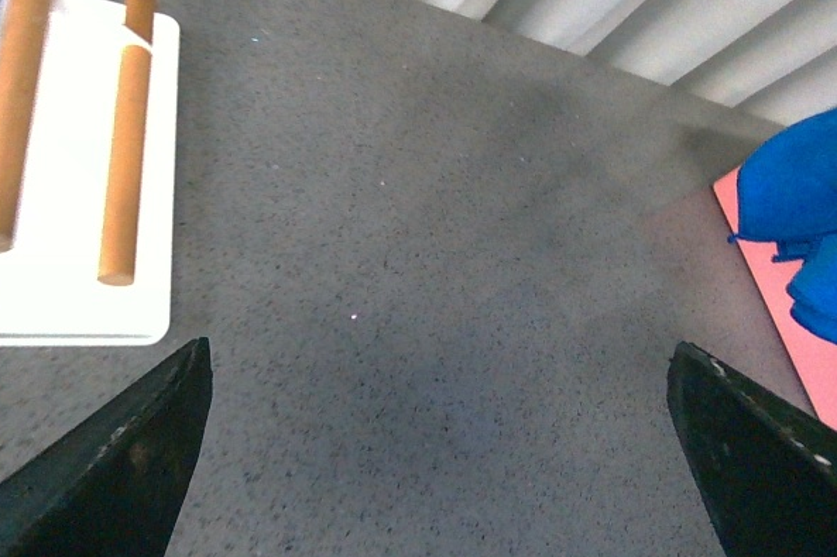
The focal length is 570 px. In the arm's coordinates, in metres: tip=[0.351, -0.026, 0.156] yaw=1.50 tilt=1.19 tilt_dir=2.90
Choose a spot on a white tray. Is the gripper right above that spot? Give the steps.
White tray: pixel (35, 294)
Spot straight below the gripper: (202, 547)
Gap right in the image ≈ -0.112 m
Gap up in the image ≈ 0.111 m
Image right, in the arm's axes = (cos(yaw), sin(yaw)) = (cos(1.50), sin(1.50)) = (0.071, 0.997)
Image up, in the arm's axes = (-sin(yaw), cos(yaw)) = (-0.997, 0.071)
Move = gap right * image right + gap up * image up = -0.112 * (0.071, 0.997) + 0.111 * (-0.997, 0.071) = (-0.119, -0.104) m
Goal = tip + move = (0.351, -0.026) + (-0.119, -0.104) = (0.232, -0.130) m
Distance to move = sqrt((-0.119)^2 + (-0.104)^2) = 0.158 m
Lined up (within 0.02 m)? 0.158 >= 0.02, so no
